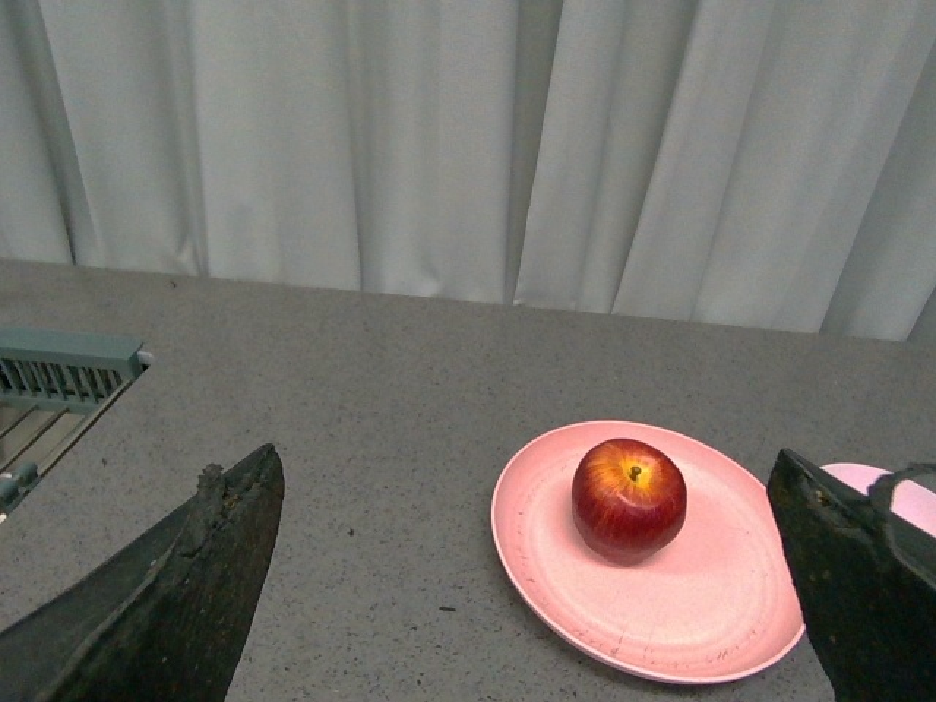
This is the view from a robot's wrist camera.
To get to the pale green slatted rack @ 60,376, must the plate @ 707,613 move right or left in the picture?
Left

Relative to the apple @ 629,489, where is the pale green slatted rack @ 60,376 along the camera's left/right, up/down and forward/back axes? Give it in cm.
Left: 55.9cm / up: 6.8cm / forward: 24.8cm

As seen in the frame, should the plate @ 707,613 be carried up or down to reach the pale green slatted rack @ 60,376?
Up

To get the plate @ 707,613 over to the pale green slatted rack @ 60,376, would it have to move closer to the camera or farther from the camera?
Farther

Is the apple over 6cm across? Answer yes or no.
Yes

